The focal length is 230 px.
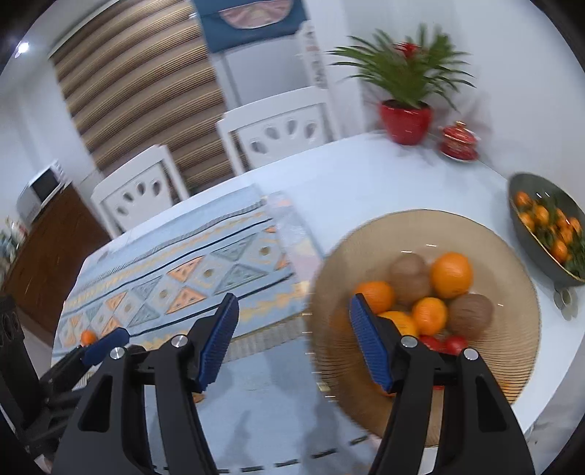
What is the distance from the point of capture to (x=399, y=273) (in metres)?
0.237

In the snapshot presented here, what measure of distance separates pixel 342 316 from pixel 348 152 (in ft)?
1.475

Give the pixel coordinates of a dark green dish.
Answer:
[530,227]

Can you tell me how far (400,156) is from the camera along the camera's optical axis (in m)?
0.498

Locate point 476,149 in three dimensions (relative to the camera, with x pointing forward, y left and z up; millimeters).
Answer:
(416, -493, 245)

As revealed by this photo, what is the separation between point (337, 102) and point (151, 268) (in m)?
0.777

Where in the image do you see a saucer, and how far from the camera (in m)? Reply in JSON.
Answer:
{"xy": [458, 159], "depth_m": 0.409}

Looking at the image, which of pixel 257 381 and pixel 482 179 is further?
pixel 482 179

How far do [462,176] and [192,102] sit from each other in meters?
1.743

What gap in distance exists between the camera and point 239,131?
615 millimetres

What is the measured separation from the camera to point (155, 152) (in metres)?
0.613

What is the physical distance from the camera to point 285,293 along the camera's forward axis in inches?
11.63

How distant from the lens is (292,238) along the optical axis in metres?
0.361

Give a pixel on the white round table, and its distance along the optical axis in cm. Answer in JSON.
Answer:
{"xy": [366, 172], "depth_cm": 47.4}

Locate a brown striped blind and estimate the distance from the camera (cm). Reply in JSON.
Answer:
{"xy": [146, 84], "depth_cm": 110.8}

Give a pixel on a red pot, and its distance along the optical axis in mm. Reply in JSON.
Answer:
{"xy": [406, 121], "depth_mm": 458}

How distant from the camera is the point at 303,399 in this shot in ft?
0.640

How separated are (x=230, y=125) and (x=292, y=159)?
0.737ft

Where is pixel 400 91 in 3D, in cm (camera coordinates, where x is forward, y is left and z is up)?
(42.6, -26.8, 37.5)

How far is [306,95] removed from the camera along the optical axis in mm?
603

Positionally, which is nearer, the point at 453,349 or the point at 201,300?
the point at 453,349

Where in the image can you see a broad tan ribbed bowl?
(512,311)

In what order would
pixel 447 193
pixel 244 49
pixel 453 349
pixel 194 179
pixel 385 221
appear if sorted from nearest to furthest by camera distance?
pixel 453 349
pixel 385 221
pixel 447 193
pixel 244 49
pixel 194 179
